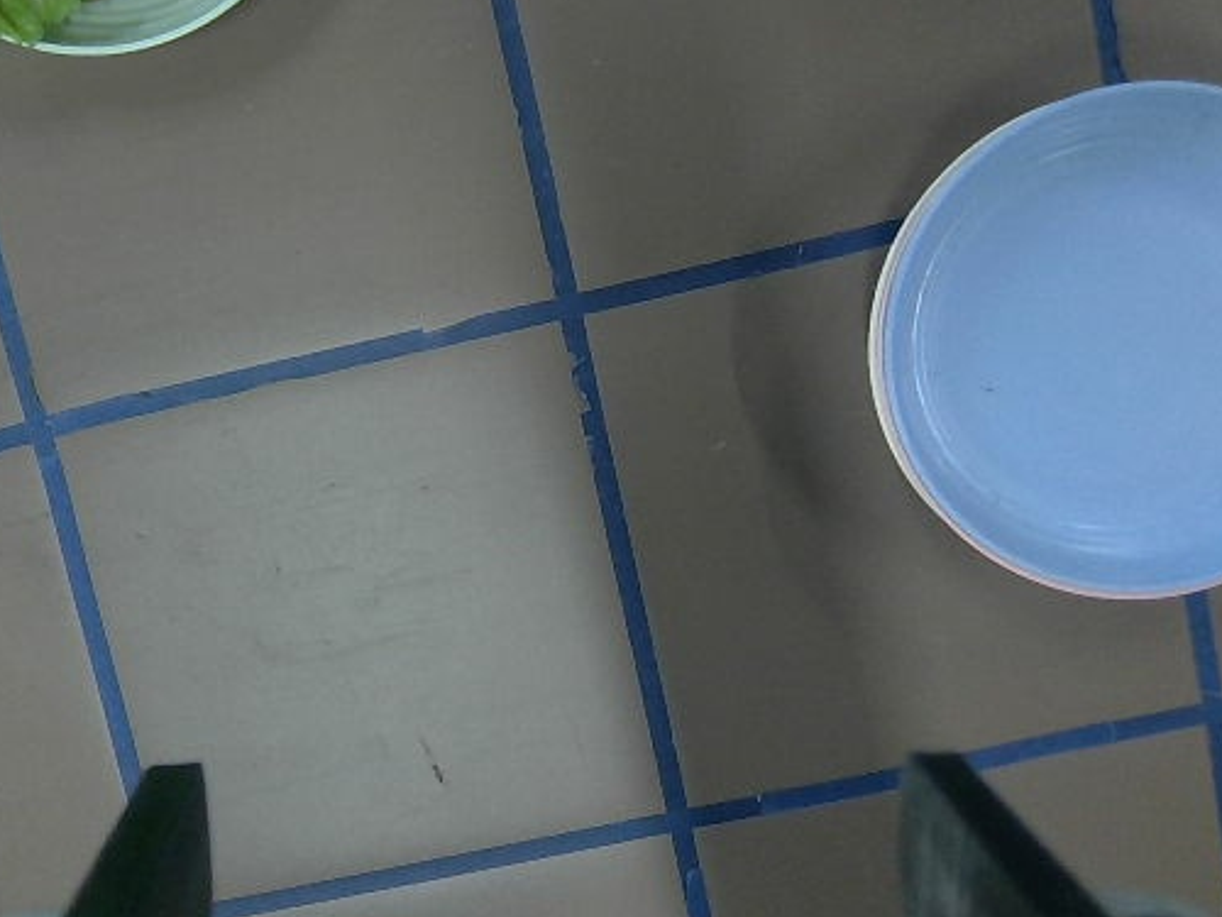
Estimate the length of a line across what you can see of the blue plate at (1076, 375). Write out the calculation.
Physical span: about 19.9 cm
Edges: (1052, 103), (1052, 588)
Span in pixels = 588 - 103 = 485 px
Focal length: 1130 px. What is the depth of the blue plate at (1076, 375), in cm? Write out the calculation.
Depth = focal length * physical span / span in pixels = 1130 * 19.9 / 485 = 46.4 cm
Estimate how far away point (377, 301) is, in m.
0.498
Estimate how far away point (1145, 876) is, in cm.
51.1
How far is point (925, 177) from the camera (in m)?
0.483
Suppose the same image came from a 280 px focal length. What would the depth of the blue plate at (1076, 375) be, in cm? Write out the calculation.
Depth = focal length * physical span / span in pixels = 280 * 19.9 / 485 = 11.5 cm
